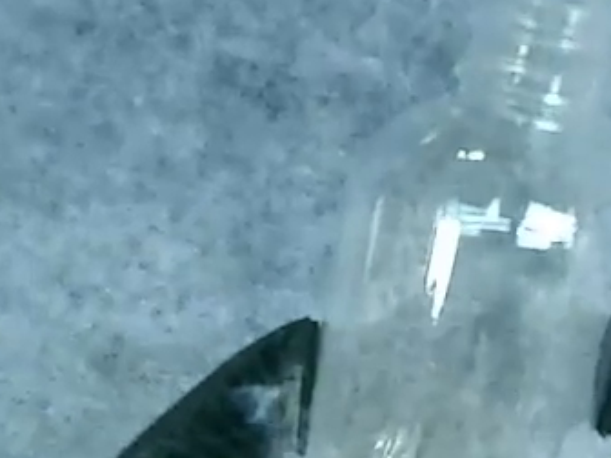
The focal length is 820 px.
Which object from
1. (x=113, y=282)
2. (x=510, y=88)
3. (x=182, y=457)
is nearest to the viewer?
(x=182, y=457)

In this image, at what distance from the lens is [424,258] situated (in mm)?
124

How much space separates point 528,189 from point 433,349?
3.0cm

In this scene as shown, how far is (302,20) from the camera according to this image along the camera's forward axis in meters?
0.118

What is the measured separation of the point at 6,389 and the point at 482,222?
0.296ft

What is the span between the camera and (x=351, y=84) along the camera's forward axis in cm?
12.1

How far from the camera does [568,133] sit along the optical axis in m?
0.116

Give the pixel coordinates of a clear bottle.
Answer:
(517, 117)

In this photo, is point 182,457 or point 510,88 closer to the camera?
point 182,457

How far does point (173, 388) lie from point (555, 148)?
7.9cm

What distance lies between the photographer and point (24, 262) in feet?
0.471

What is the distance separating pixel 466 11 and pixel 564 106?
0.020m

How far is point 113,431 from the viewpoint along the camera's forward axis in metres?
0.156

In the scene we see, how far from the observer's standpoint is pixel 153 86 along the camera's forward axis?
0.126 meters

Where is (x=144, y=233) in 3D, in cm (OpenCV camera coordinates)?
(-2.5, 0.1, 13.8)

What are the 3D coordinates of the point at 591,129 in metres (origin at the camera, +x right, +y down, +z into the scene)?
(0.042, -0.015, 0.116)

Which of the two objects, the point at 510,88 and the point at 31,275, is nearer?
the point at 510,88

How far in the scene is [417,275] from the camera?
125 mm
